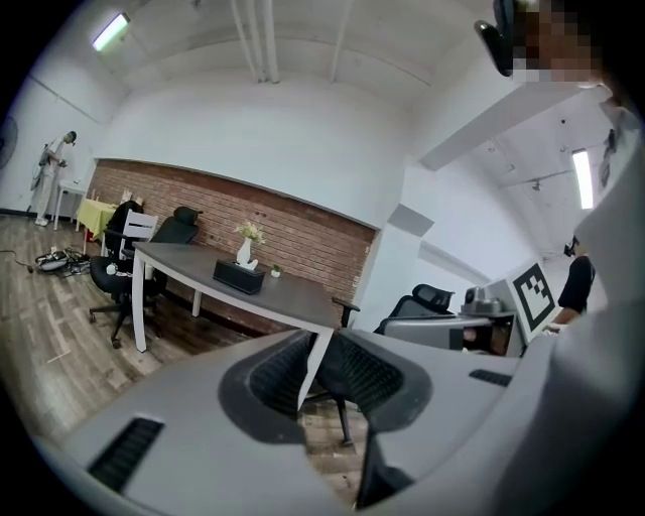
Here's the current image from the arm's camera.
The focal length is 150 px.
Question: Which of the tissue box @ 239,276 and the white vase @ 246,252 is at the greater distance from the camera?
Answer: white vase

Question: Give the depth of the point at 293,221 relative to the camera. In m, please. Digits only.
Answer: 1.38

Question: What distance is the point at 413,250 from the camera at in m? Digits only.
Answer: 1.31

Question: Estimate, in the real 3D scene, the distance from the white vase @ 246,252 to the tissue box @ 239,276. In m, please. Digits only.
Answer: 0.61

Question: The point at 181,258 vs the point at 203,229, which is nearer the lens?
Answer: point at 181,258

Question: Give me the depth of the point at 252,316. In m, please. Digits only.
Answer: 1.34

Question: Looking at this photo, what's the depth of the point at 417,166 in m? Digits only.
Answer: 1.14

